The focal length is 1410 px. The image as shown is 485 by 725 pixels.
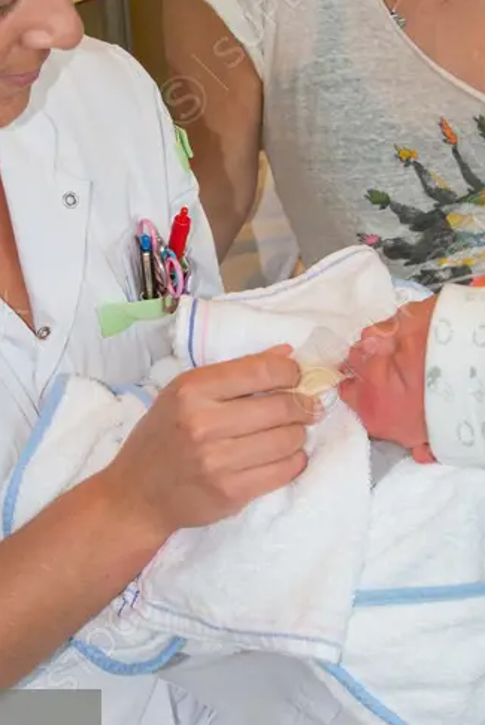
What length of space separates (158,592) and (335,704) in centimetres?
20

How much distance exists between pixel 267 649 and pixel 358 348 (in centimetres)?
27

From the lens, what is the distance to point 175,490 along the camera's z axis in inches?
44.0

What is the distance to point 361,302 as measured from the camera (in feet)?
4.53

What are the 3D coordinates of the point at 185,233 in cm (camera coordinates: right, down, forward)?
(-6, -13, 145)

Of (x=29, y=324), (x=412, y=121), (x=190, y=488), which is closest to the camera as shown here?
(x=190, y=488)

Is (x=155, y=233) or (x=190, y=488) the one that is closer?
(x=190, y=488)

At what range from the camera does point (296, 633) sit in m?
1.17

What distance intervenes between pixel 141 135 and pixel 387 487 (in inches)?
18.0

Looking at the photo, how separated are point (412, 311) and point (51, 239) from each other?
35 cm

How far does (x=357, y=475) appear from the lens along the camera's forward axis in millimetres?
1218

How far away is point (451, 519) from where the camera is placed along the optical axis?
4.04ft

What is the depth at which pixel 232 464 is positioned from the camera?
1.11 meters

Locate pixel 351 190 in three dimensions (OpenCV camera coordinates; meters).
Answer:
(0.14, -0.22, 1.80)

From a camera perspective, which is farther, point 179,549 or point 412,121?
point 412,121

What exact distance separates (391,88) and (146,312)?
0.53 m

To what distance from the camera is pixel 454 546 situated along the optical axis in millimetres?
1233

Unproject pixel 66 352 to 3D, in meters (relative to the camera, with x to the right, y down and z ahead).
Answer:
(-0.17, -0.01, 1.33)

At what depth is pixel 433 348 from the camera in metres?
1.18

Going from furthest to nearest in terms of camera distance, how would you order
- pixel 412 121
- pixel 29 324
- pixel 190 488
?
pixel 412 121, pixel 29 324, pixel 190 488

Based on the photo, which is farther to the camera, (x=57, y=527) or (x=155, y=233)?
(x=155, y=233)

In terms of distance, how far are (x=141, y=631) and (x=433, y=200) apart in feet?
2.47

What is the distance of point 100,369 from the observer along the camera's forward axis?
1378 mm
